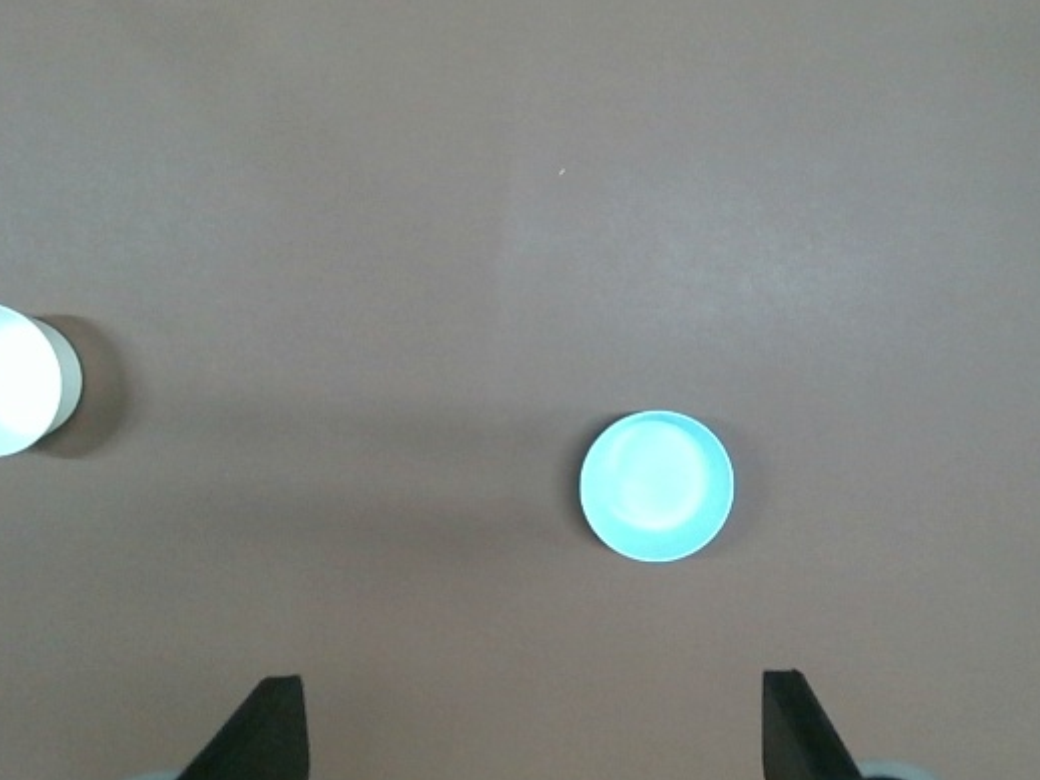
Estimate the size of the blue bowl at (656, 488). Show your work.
Physical span ≈ 12.2 cm
Edges: (580, 487), (734, 487)
Span in the image = 734 − 580 = 154 px
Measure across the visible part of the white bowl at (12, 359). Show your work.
Physical span ≈ 11.3 cm
Edges: (12, 309), (12, 454)
Span in the image = 454 − 309 = 145 px
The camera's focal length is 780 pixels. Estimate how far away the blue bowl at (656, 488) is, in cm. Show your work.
Depth = focal length × physical span / span in the image = 780 × 12.2 / 154 = 61.8 cm
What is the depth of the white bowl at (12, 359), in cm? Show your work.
Depth = focal length × physical span / span in the image = 780 × 11.3 / 145 = 60.8 cm
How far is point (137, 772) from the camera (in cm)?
67.5
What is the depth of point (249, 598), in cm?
65.8
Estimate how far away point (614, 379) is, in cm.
63.5
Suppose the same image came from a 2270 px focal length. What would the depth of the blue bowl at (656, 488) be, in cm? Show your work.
Depth = focal length × physical span / span in the image = 2270 × 12.2 / 154 = 179.8 cm
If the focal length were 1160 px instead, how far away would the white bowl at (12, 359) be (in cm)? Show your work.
Depth = focal length × physical span / span in the image = 1160 × 11.3 / 145 = 90.4 cm
